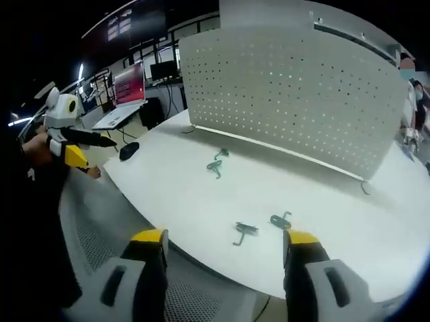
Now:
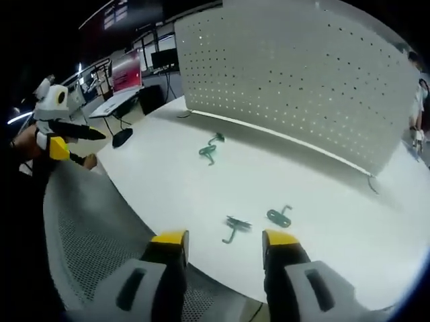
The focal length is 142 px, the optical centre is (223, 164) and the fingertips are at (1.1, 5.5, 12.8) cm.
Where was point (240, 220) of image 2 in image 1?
[248, 225]
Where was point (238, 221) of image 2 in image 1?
[246, 226]
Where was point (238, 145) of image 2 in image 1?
[242, 159]
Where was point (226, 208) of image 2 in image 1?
[233, 215]
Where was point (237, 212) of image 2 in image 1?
[244, 218]
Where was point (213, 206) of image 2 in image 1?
[222, 214]
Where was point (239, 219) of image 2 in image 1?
[247, 224]
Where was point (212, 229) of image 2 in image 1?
[222, 233]
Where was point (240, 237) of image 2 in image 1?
[248, 239]
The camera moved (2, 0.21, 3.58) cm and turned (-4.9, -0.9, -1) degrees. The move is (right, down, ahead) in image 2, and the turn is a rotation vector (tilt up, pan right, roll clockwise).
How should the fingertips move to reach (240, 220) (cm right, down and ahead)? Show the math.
In image 1: (248, 225)
Lens distortion: small
With the camera's turn undone = (248, 225) rotated by (4.9, 0.9, 1) degrees = (249, 212)
Parallax in x = 249 − 240 = 9 px, too small to triangulate
Depth ≈ 21.4 cm
Right of the camera ≈ 2.7 cm
Down from the camera ≈ 8.9 cm
From the fingertips = (right, down, depth) − fingertips = (2.7, 8.9, 21.4) − (1.1, 5.5, 12.8) = (1.6, 3.4, 8.6) cm
Between the fingers? no
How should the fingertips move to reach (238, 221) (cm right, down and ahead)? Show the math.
In image 1: (246, 226)
Lens distortion: small
With the camera's turn undone = (246, 226) rotated by (4.9, 0.9, 1) degrees = (247, 213)
Parallax in x = 247 − 238 = 9 px, too small to triangulate
Depth ≈ 21.8 cm
Right of the camera ≈ 2.3 cm
Down from the camera ≈ 9.2 cm
From the fingertips = (right, down, depth) − fingertips = (2.3, 9.2, 21.8) − (1.1, 5.5, 12.8) = (1.2, 3.7, 9.0) cm
Between the fingers? no
